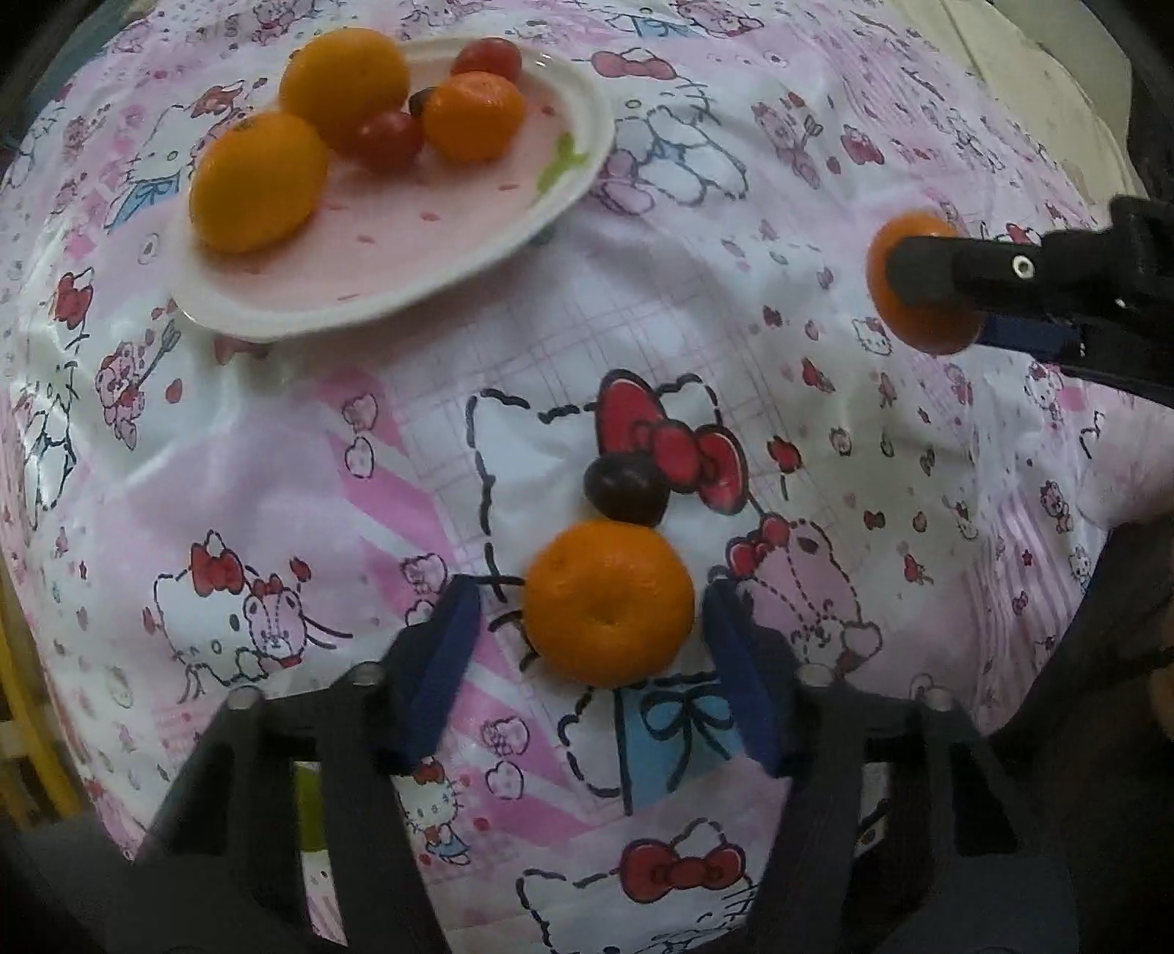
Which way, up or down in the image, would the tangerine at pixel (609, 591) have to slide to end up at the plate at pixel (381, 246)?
up

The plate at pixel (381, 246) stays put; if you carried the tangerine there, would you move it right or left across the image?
left

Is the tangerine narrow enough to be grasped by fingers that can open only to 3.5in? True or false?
true

